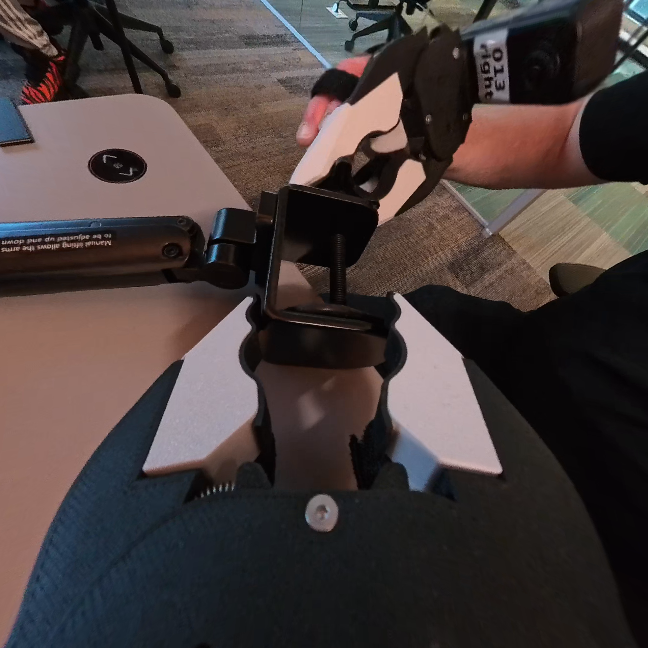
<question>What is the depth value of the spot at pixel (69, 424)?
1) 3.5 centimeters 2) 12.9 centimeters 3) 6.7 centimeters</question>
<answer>2)</answer>
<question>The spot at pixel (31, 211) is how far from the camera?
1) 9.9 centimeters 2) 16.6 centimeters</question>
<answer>2)</answer>
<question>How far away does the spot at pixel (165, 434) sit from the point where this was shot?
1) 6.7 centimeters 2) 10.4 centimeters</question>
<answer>1)</answer>
